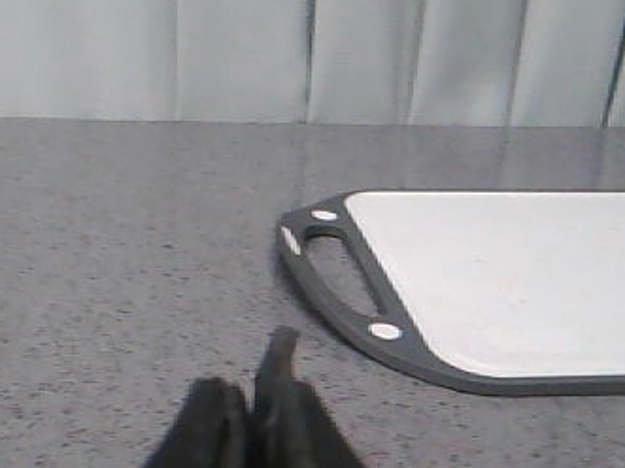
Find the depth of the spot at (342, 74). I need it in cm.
79.5 centimetres

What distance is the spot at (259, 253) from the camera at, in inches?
21.5 inches

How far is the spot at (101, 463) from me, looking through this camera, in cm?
35.5 centimetres

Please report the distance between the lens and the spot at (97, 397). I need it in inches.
15.6 inches

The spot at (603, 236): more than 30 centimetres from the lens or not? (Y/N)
Y

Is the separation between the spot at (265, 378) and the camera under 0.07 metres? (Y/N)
N

